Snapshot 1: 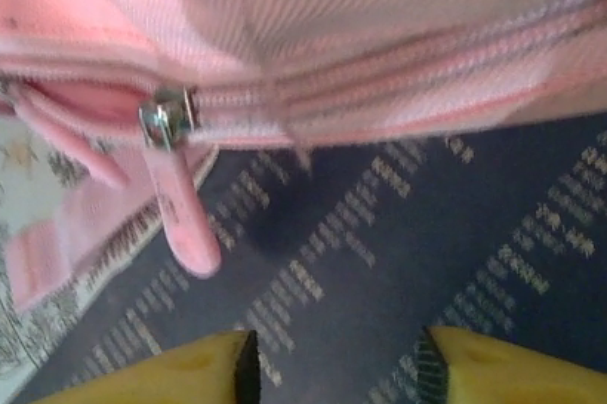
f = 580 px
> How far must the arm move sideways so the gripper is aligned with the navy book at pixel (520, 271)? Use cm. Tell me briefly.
Approximately 3.4 cm to the right.
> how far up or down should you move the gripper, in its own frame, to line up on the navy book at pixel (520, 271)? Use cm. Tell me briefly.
Around 0.3 cm up, I think.
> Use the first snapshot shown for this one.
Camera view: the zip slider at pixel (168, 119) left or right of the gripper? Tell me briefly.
left
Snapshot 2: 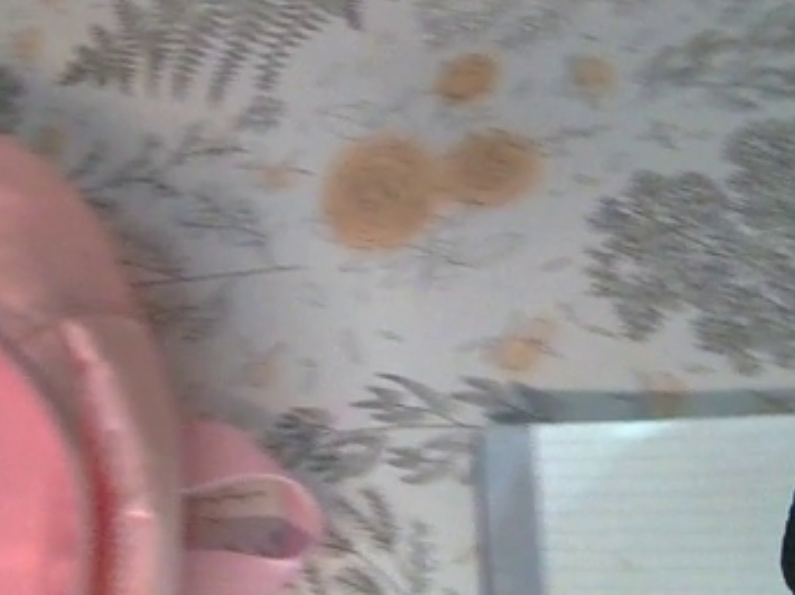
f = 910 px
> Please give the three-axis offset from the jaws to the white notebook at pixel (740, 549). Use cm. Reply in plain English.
Approximately 11.5 cm to the right, 12.9 cm down and 11.4 cm forward.
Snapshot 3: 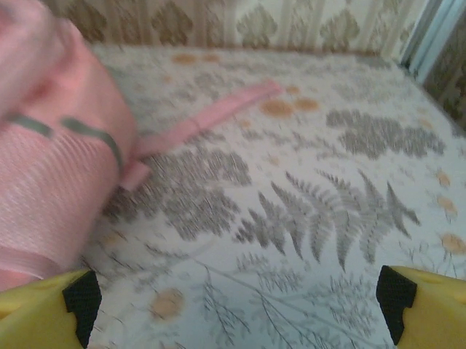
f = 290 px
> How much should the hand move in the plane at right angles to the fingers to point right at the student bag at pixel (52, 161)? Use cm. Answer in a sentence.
Move 10.1 cm to the left and 1.3 cm up.
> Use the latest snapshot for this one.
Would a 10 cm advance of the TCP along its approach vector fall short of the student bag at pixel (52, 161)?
No.
